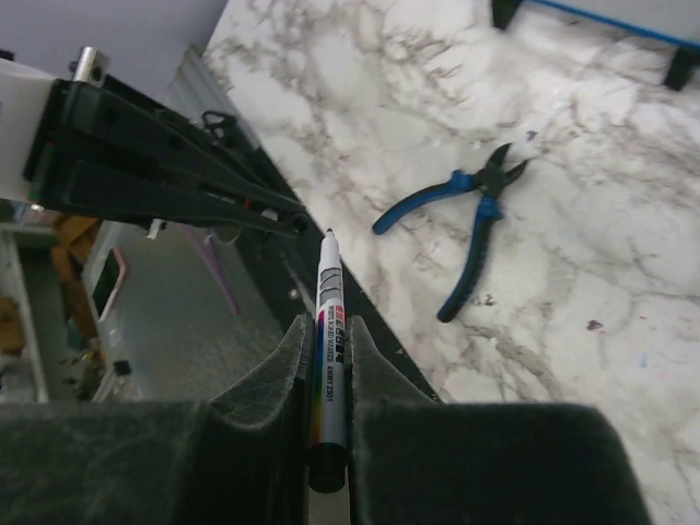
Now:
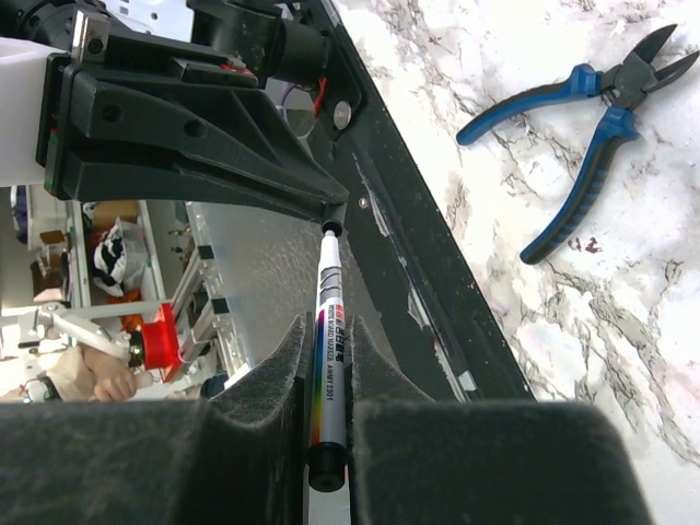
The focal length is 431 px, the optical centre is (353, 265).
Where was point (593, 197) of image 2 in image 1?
[482, 262]
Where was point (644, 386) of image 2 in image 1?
hidden
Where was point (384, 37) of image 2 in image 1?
[301, 158]
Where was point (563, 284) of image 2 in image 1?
[474, 335]
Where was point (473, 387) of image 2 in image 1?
hidden
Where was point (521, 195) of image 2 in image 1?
[429, 269]
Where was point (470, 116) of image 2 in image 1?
[380, 212]
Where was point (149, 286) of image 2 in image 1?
hidden
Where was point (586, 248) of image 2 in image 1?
[485, 303]
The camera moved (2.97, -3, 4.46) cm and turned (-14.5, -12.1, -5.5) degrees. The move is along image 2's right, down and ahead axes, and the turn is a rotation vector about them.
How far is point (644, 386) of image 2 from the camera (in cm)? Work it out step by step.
In image 1: hidden, so can't triangulate
Estimated depth ≈ 25.7 cm
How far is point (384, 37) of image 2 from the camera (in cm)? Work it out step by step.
In image 1: (301, 158)
Lens distortion: small
Without the rotation = (301, 158) rotated by (14.5, 12.1, 5.5) degrees = (409, 31)
Parallax in x = 409 − 384 = 25 px
Pixels from centre = 409 − 353 = 56 px
Depth = (focal length × move right − pixels from centre × move ahead) / parallax = (431 × 2.97 − 56 × 4.46) / 25 = (1280.07 − 249.76) / 25 = 1030.31 / 25 = 41.2 cm
